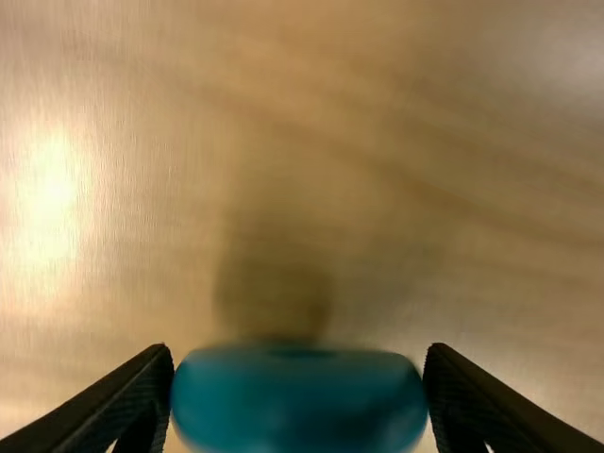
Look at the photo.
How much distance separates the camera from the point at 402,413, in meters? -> 0.079 meters.
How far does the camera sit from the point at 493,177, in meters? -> 0.125 meters.
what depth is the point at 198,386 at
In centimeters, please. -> 8.0 centimeters.
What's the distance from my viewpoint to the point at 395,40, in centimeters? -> 10.8 centimeters.
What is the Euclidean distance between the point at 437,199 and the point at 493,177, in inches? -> 0.8 inches.
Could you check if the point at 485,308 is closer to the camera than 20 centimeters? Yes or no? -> Yes.
